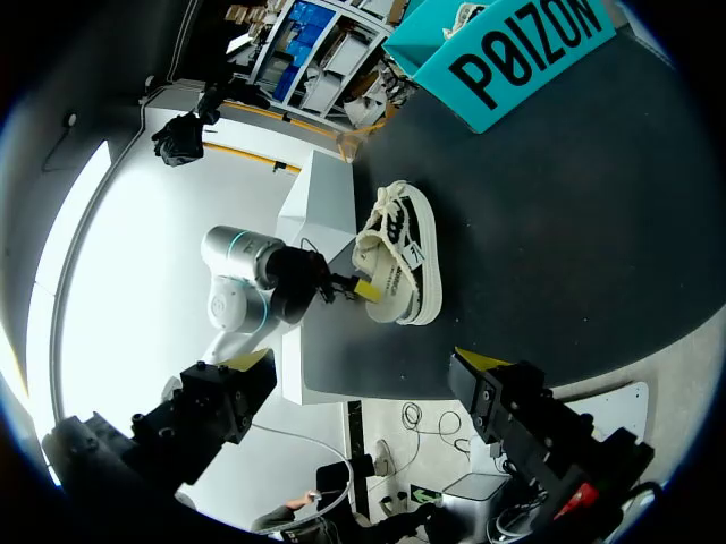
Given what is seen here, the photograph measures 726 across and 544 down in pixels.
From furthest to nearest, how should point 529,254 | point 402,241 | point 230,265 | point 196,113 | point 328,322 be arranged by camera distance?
1. point 196,113
2. point 328,322
3. point 230,265
4. point 402,241
5. point 529,254

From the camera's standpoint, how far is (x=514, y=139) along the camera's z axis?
0.259 m

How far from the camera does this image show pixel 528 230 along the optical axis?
0.239m

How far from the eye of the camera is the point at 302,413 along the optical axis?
1481 millimetres

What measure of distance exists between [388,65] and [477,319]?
6.168 ft

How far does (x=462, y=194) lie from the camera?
33.9 cm

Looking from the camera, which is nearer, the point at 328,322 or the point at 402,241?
the point at 402,241

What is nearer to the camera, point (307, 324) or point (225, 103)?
point (307, 324)

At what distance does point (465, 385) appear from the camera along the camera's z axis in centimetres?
8.8

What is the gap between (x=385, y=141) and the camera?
0.581m

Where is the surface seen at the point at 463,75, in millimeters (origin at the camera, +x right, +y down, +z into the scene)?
(132, -260, 219)

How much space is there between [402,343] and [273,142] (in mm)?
2233

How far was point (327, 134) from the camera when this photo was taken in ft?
6.813

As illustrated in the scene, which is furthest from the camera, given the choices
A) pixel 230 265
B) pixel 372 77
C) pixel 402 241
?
pixel 372 77

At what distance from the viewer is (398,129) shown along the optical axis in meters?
0.533

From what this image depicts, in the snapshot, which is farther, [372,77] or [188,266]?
[372,77]

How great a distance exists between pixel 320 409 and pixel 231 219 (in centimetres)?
160.1

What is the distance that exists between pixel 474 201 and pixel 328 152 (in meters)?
2.273

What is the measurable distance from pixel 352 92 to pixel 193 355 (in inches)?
110.66

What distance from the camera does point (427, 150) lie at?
1.405ft

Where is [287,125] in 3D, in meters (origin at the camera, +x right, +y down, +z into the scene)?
(-0.785, -1.479, 2.036)

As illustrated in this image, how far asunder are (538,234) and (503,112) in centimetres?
20.6

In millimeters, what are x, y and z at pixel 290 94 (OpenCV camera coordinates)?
(-712, -1703, 1786)
